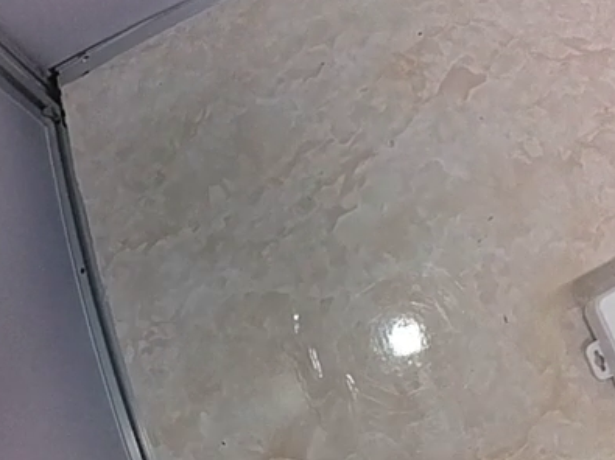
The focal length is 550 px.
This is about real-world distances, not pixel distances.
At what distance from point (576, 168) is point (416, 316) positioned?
167mm

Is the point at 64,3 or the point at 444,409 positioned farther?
the point at 64,3

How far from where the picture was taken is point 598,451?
31.5 centimetres

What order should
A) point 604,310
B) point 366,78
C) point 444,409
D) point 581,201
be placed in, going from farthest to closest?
1. point 366,78
2. point 581,201
3. point 444,409
4. point 604,310

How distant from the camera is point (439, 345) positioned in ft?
1.184

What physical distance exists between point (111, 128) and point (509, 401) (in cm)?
40.0

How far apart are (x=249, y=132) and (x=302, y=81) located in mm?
63

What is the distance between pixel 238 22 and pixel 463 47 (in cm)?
20.4

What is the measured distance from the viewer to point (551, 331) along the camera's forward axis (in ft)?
1.142

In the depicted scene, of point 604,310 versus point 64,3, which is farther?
point 64,3

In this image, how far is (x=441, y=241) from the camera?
384mm

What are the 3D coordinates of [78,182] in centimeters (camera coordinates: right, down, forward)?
(-20.5, -4.4, 46.4)

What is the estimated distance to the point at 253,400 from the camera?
37.4 centimetres

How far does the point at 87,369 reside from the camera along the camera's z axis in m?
0.430

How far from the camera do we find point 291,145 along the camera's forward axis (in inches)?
17.01

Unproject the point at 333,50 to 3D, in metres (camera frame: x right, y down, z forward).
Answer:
(0.023, -0.154, 0.454)

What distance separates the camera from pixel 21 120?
1.628 feet

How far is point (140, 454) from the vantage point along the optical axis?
15.42 inches

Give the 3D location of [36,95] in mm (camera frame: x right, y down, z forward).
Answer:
(-281, -143, 517)

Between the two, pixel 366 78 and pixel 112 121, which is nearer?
pixel 366 78

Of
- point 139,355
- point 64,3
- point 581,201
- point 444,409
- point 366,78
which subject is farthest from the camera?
point 64,3

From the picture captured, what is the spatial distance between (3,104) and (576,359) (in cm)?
54.0

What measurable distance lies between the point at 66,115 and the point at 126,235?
0.157m
